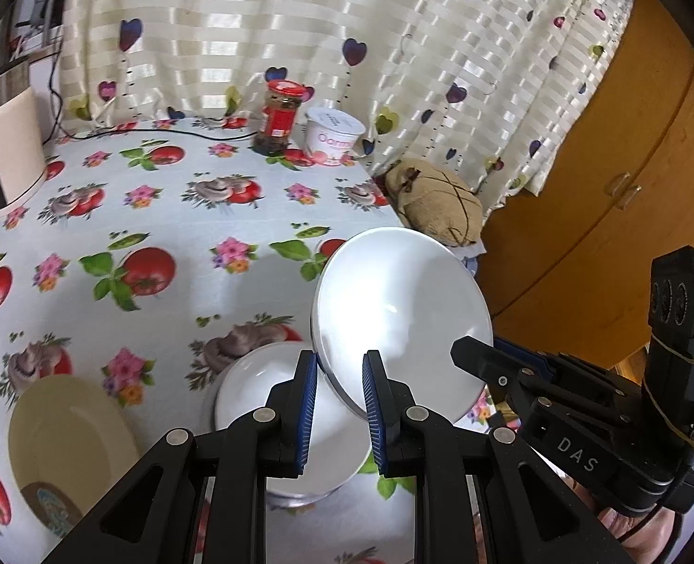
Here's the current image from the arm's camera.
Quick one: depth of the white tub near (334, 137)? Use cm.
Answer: About 46.1cm
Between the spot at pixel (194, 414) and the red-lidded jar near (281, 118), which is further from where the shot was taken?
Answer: The red-lidded jar near (281, 118)
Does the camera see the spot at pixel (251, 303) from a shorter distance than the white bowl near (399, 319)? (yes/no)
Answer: No
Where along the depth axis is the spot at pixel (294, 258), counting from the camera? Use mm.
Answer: About 347mm
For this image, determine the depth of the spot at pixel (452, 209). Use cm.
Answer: About 66.9cm
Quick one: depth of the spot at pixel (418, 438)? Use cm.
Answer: About 6.9cm
